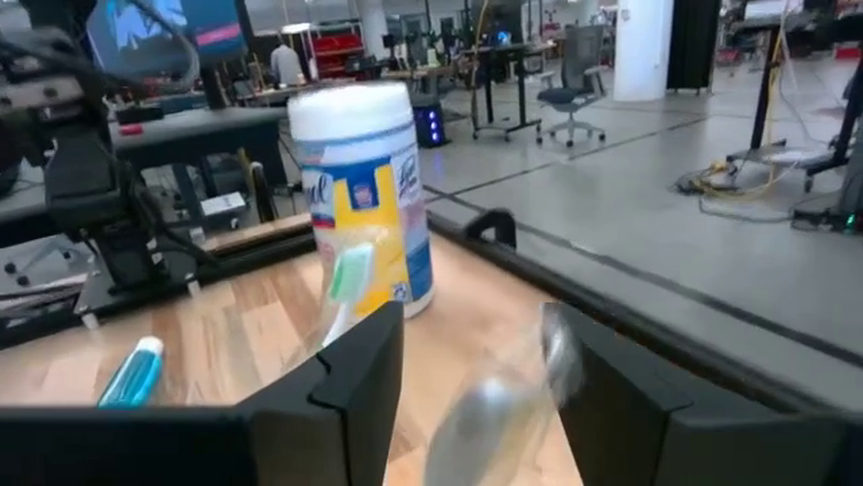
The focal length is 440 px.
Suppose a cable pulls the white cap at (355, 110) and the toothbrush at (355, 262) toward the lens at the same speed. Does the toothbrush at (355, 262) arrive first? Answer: yes
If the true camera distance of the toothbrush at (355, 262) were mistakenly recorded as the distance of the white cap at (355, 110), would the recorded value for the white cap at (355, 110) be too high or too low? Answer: too low
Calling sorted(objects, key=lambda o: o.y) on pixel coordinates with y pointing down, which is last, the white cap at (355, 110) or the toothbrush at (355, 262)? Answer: the toothbrush
